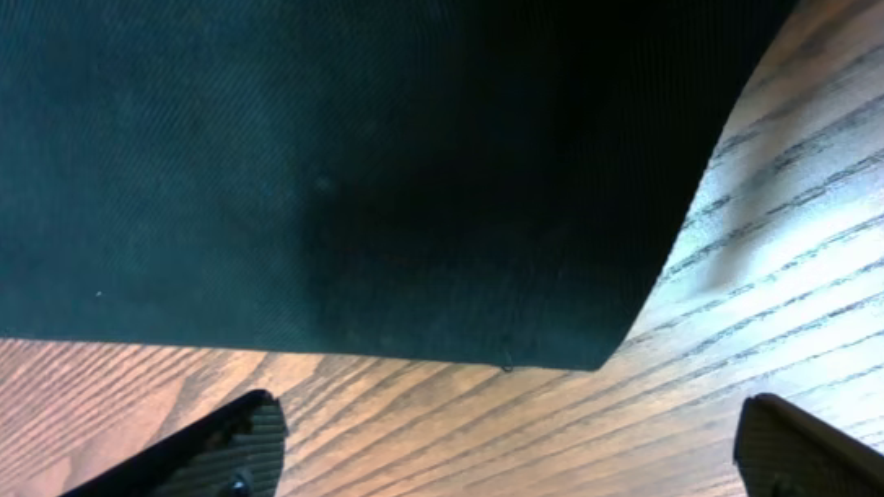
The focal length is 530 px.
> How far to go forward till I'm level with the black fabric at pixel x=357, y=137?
approx. 2.0 cm
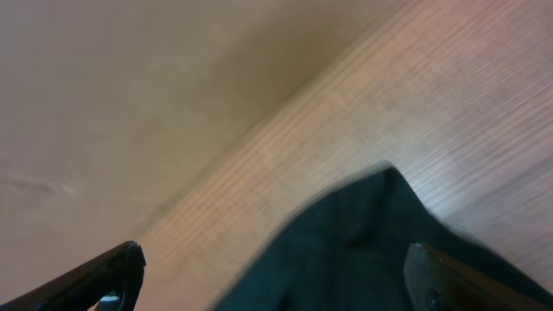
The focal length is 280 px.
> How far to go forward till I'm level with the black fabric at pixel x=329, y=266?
approx. 9.6 cm
